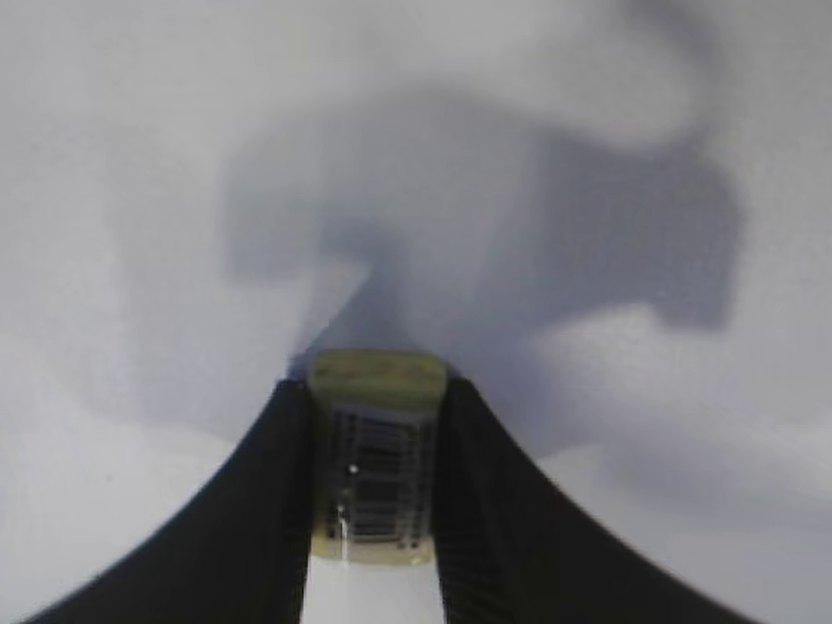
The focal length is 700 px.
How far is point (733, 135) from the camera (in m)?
0.098
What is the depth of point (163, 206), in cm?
10.9
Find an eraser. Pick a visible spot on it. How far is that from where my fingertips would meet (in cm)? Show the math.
Where the fingertips would meet: at (370, 401), depth ≈ 12.1 cm
Eraser: at (374, 468), depth ≈ 10.8 cm
Ahead = object depth − fingertip depth = 10.8 − 12.1 = -1.3 cm
Right of the fingertips ≈ 0.1 cm
Down from the fingertips ≈ 0.8 cm
Distance = √(ahead² + right² + down²) = √((-1.3)² + 0.1² + 0.8²) = 1.5 cm
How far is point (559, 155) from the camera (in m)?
0.101
